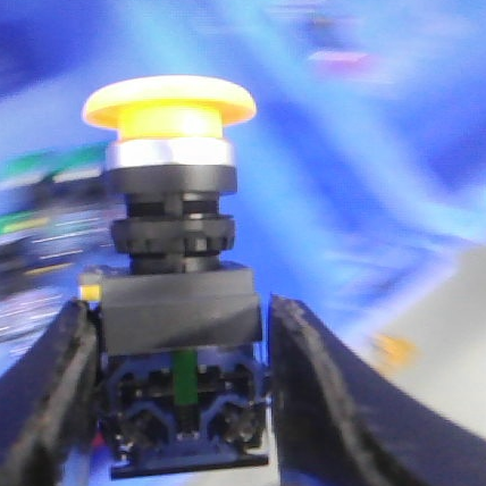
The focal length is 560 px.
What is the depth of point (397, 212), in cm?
25.8
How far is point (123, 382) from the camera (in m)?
0.113
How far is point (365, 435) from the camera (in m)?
0.072
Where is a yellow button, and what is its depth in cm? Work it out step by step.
Position in the image: (173, 106)
Edge pixels: (84, 108), (254, 105)
Size in pixels = √((254 − 84)² + (108 − 105)²) = 170 px
Actual size ≈ 3.7 cm
Distance from the camera = focal length × actual size / size in pixels = 560 × 3.7 / 170 = 12.2 cm
